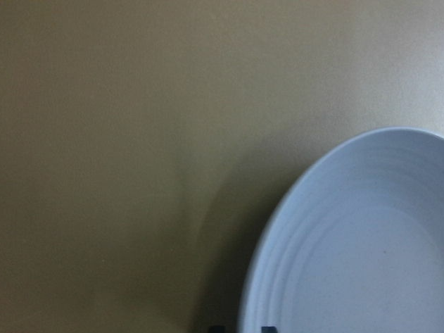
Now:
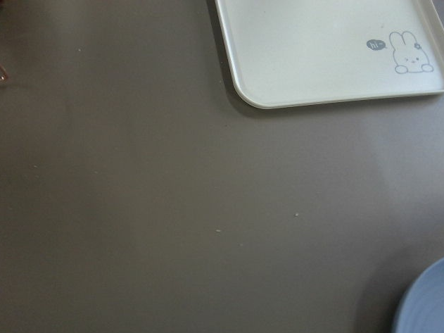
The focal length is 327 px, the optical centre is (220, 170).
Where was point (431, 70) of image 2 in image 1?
out of view
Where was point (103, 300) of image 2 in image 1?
out of view
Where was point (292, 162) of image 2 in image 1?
out of view
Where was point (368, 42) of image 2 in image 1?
out of view
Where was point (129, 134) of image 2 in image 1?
out of view
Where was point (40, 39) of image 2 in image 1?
out of view
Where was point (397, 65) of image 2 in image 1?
out of view
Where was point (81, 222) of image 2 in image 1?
out of view
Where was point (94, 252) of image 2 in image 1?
out of view
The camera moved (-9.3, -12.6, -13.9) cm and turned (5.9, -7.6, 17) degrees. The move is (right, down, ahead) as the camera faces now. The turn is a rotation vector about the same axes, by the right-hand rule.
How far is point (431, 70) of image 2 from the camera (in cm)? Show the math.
Match in image 1: out of view, so can't triangulate
Depth ≈ 42.5 cm
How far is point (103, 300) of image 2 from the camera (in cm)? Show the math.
Match in image 1: out of view, so can't triangulate
Depth ≈ 27.8 cm
